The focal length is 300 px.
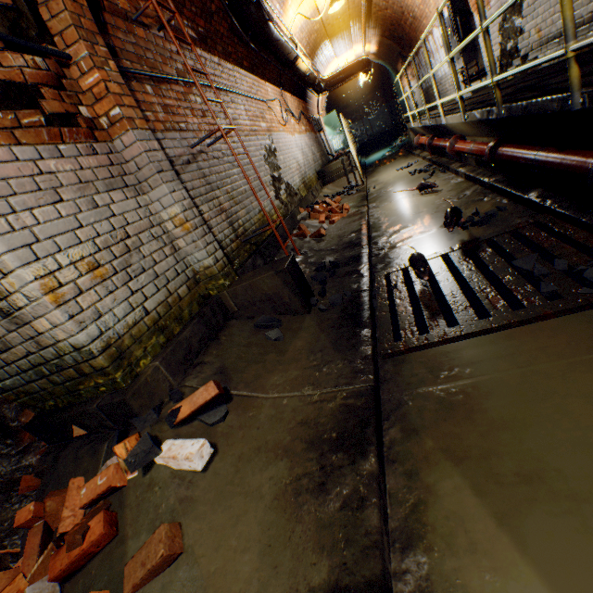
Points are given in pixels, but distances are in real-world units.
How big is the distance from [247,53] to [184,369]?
6646mm

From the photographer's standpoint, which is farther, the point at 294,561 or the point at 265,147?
the point at 265,147

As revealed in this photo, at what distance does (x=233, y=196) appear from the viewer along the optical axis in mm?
4203

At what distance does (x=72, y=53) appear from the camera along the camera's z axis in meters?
2.24

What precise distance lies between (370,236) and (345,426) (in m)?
3.59

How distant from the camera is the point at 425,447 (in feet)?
4.74

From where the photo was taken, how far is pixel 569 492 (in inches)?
42.1

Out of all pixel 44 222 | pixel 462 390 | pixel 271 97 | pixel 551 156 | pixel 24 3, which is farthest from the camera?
pixel 271 97

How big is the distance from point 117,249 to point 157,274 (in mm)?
370

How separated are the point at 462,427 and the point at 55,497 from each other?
2.37 metres

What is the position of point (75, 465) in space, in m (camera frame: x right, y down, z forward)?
(-1.49, 1.14, 2.00)

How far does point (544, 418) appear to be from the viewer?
1.31 metres

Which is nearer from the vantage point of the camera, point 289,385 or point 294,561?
point 294,561

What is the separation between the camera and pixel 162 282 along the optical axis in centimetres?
253

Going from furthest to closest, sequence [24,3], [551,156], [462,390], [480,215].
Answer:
[480,215] → [551,156] → [24,3] → [462,390]

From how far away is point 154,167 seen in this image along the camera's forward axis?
8.37 ft

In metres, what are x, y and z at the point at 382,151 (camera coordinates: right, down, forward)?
(5.02, -8.49, 17.36)

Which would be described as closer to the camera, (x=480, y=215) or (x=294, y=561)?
(x=294, y=561)

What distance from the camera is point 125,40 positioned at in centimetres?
294

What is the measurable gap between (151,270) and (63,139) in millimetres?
1060

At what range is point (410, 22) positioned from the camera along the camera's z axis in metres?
9.45

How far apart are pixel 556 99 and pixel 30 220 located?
362cm

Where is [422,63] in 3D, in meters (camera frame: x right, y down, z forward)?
(4.56, -8.40, 10.69)
